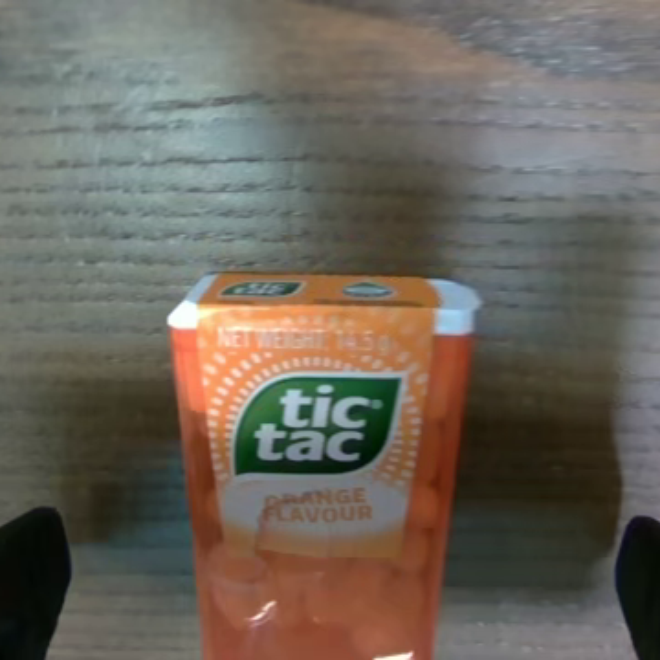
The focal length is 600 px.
### Could you work out the full three-part move from my fingertips to the orange box @ x=319, y=356?
A: left by 0 cm, down by 4 cm and back by 1 cm B: left by 0 cm, up by 4 cm and back by 1 cm
B

